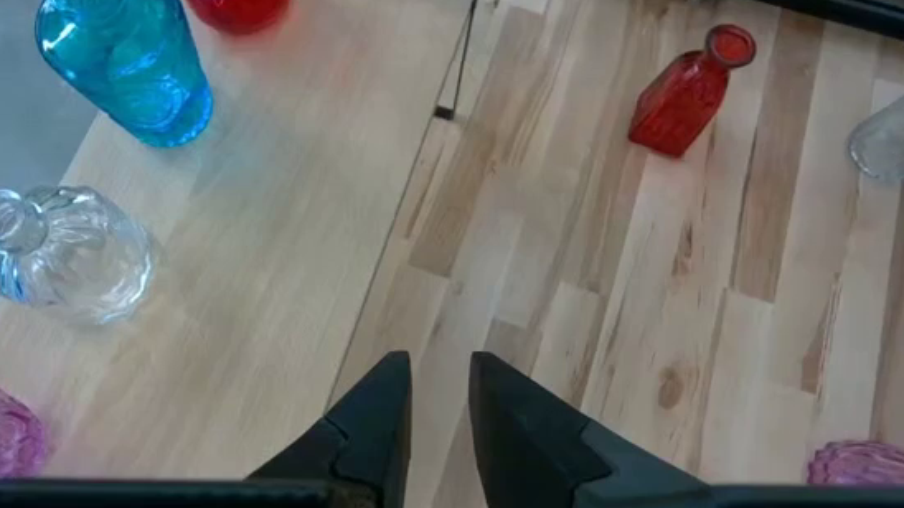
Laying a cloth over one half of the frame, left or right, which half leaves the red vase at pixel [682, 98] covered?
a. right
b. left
a.
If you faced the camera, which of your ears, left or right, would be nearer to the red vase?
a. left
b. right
a.
